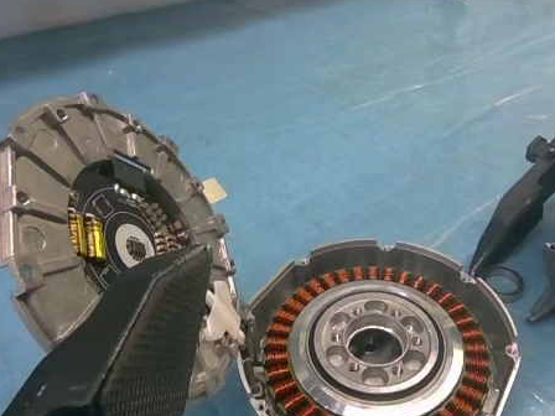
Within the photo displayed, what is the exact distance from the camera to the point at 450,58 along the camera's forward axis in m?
0.464

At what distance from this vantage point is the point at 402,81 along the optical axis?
428 millimetres

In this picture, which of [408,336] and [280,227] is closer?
[408,336]

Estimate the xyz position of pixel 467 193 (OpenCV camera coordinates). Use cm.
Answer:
(11.5, -0.8, 28.5)

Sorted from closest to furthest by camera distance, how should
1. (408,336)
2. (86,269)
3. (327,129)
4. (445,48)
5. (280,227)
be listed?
(86,269) < (408,336) < (280,227) < (327,129) < (445,48)

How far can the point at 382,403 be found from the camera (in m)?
0.148

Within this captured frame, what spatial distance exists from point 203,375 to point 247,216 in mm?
153

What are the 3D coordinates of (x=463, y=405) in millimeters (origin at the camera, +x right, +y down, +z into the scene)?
(58, 62, 146)

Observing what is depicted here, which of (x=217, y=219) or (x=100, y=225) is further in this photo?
(x=217, y=219)

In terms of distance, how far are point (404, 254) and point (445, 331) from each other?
3.9 cm

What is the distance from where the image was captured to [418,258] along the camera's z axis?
0.193 m

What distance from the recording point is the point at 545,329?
200 millimetres

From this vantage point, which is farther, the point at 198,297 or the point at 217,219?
the point at 217,219

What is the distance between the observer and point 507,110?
368 millimetres

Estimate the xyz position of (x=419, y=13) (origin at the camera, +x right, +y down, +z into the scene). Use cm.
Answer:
(17.5, -24.1, 58.7)

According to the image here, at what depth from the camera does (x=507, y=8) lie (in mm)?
589

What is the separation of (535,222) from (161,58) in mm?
406

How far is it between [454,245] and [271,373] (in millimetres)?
133

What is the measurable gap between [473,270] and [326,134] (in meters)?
0.170

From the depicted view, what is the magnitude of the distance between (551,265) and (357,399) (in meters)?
0.081

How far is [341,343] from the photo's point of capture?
0.545 ft

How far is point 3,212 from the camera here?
10.9cm

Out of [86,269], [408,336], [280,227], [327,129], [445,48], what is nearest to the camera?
[86,269]
